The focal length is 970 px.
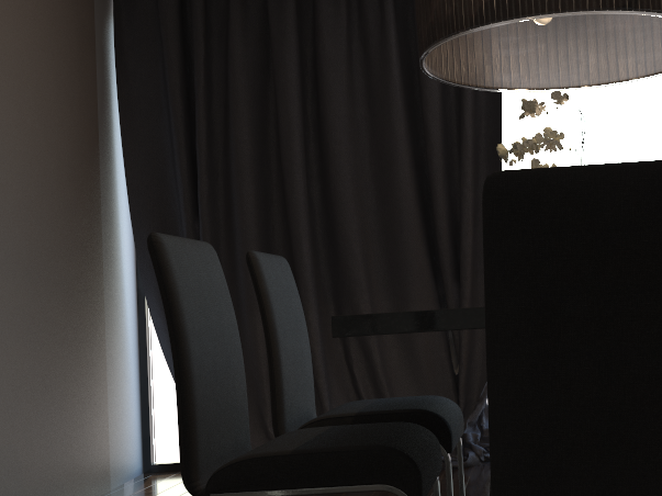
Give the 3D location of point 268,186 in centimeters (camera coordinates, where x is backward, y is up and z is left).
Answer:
(-517, 32, 31)

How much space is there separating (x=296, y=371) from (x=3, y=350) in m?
1.46

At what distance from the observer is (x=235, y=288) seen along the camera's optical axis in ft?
16.6

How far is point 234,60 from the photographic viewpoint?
5146 mm

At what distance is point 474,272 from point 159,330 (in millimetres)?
1661

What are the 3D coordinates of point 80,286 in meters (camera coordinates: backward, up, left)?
(-4.68, -0.18, 1.11)

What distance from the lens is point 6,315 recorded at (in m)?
3.94

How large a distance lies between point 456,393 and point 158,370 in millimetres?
1609

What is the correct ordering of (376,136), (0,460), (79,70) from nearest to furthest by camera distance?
1. (0,460)
2. (79,70)
3. (376,136)

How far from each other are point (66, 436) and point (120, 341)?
0.79 meters

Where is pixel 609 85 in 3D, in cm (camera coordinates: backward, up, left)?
(-284, 50, -84)

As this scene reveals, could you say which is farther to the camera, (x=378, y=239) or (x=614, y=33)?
(x=378, y=239)

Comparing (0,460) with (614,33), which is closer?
(614,33)

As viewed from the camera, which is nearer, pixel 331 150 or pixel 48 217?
pixel 48 217

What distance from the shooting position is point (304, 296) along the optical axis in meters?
4.95

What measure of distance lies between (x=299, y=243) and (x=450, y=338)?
95cm

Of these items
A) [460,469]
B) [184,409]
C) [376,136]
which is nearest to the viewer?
[184,409]

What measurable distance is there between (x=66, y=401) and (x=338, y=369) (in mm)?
1302

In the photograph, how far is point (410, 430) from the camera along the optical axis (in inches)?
89.6

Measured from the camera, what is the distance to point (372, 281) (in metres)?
5.09

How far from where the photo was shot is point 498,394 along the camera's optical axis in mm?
1471

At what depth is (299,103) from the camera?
510cm

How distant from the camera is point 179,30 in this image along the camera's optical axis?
17.2ft
